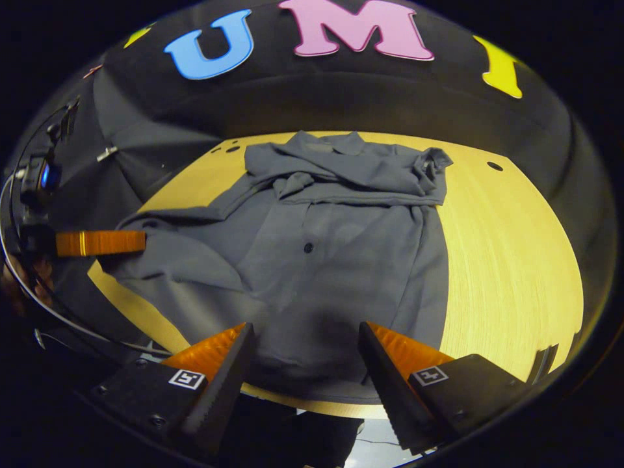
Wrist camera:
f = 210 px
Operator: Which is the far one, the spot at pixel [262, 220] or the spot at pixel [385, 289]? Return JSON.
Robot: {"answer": "spot at pixel [262, 220]"}
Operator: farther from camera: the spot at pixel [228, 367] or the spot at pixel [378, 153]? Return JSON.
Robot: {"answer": "spot at pixel [378, 153]"}
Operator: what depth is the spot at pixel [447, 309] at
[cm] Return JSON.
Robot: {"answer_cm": 19.3}
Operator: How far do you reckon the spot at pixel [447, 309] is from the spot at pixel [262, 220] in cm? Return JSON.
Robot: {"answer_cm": 30.1}
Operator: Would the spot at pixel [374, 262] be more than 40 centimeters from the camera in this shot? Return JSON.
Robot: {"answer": false}
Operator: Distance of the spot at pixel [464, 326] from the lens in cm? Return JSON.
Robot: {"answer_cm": 17.1}
